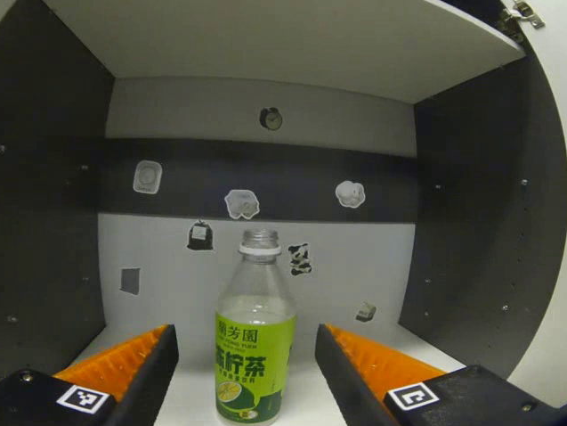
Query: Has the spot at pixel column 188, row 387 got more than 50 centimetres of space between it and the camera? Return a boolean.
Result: False
